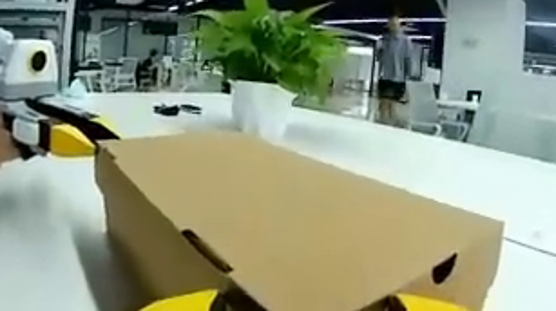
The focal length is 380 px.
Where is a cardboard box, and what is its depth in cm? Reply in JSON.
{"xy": [306, 241], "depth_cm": 15.9}
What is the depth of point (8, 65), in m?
0.31
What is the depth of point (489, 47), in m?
4.67
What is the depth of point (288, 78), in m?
0.84
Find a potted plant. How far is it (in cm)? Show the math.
Pixel: (274, 55)
Opposite edges: (227, 81), (330, 32)
Size in the image = sqrt((330 - 227)^2 + (81 - 32)^2) = 114 px
True size: about 26.4 cm
Distance = focal length * true size / size in the image = 380 * 26.4 / 114 = 88.0 cm
